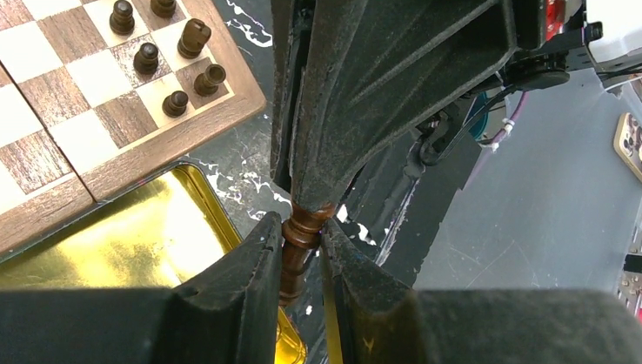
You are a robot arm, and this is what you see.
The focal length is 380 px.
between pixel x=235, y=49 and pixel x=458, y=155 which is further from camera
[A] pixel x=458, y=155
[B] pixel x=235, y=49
[A]
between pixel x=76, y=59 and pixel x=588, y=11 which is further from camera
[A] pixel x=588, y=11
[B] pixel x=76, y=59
[A]
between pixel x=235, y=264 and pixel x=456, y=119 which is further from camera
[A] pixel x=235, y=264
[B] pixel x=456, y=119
[B]
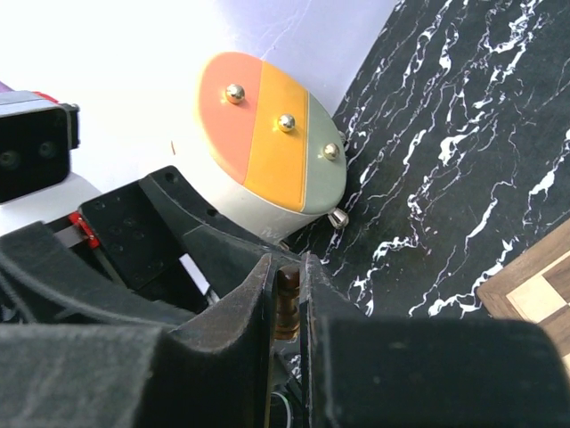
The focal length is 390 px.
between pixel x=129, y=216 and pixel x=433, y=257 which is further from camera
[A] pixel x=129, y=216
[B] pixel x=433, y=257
[B]
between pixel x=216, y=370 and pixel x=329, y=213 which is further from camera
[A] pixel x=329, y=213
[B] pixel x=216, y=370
[A]
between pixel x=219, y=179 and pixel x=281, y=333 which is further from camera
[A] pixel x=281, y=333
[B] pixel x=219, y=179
[B]
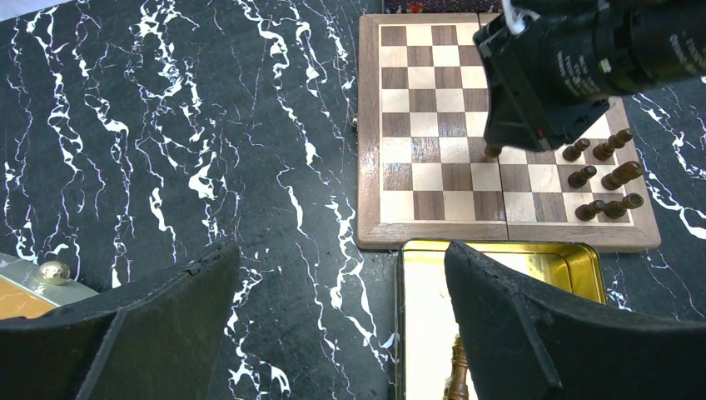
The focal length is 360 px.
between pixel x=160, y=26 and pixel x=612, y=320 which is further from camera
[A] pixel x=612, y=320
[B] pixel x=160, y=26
[B]
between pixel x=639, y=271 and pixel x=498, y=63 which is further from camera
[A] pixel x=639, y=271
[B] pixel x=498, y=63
[A]
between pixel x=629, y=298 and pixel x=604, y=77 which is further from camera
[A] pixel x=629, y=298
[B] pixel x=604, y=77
[A]
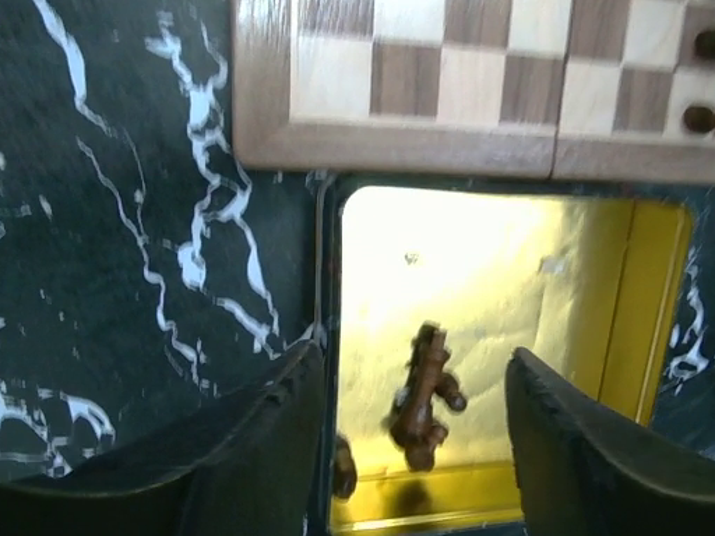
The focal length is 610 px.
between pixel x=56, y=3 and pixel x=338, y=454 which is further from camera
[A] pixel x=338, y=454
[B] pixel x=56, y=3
[A]
